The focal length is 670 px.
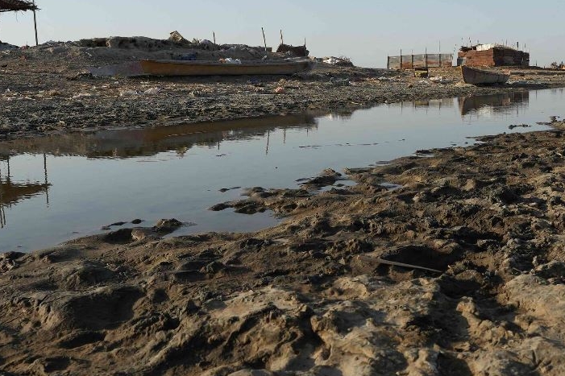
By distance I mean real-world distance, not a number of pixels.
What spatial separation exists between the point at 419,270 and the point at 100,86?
608 inches

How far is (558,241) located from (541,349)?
1046 mm

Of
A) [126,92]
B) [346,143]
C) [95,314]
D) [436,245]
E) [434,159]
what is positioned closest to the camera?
[95,314]

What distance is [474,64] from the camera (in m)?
34.1

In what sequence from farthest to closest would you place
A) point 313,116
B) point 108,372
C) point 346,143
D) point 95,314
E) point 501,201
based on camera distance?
1. point 313,116
2. point 346,143
3. point 501,201
4. point 95,314
5. point 108,372

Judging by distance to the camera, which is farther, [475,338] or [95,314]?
[95,314]

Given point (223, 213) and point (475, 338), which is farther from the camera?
point (223, 213)

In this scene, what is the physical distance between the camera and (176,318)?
2185mm

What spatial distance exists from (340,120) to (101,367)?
9.01 metres

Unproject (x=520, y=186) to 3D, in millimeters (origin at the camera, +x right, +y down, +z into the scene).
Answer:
(1436, -9, 4047)

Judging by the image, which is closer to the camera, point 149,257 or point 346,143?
point 149,257

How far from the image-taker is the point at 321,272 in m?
2.61

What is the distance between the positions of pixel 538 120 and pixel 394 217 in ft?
23.5

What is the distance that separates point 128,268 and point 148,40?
25406mm

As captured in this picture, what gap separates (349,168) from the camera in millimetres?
5435

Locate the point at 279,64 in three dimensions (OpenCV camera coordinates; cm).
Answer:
(-10, -403, 2184)

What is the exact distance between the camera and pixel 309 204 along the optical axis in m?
3.97

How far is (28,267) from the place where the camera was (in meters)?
2.84

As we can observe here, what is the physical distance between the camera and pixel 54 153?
658cm

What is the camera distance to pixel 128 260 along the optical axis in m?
2.92

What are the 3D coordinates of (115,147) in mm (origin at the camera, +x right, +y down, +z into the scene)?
(-1754, -422, 7069)

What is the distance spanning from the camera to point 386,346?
190cm

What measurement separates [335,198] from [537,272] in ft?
5.87
